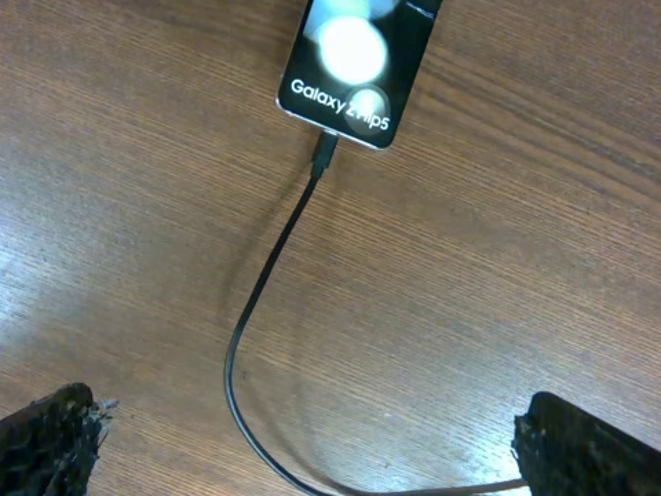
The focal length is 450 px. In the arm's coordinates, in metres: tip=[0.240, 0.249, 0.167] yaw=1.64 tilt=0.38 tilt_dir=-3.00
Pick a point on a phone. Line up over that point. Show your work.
Phone: pixel (362, 36)
Where the gripper would land: (323, 288)
Error right in the image ≈ 0.020 m
Error up in the image ≈ 0.146 m
Image right, in the arm's axes = (cos(yaw), sin(yaw)) = (cos(1.64), sin(1.64)) = (-0.069, 0.998)
Image up, in the arm's axes = (-sin(yaw), cos(yaw)) = (-0.998, -0.069)
Move = error right × image right + error up × image up = 0.020 × (-0.069, 0.998) + 0.146 × (-0.998, -0.069) = (-0.147, 0.010) m
Goal = tip + move = (0.240, 0.249) + (-0.147, 0.010) = (0.093, 0.259) m
Distance to move = √((-0.147)² + 0.010²) = 0.147 m
Lined up before moving (within 0.02 m)? 0.147 ≥ 0.02, so no
